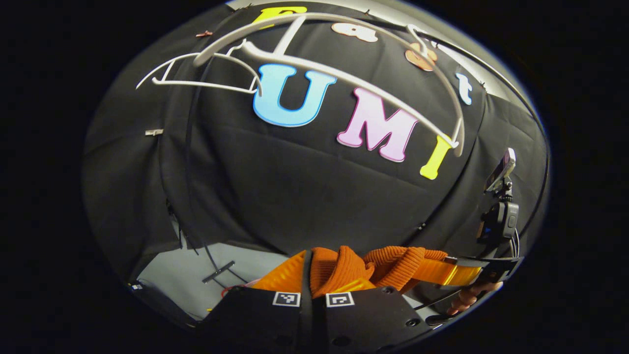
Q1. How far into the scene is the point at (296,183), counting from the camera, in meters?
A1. 0.69

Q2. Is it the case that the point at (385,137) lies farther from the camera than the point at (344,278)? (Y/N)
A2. Y

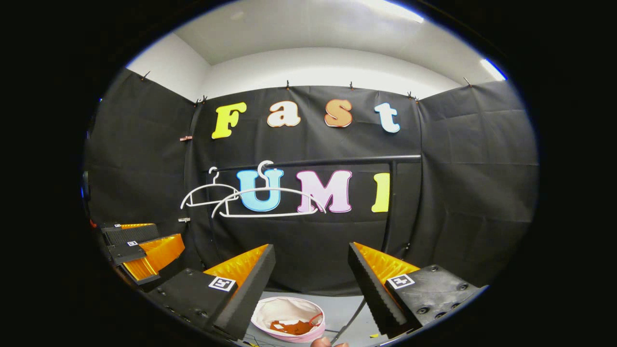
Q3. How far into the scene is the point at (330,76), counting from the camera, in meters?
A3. 1.20

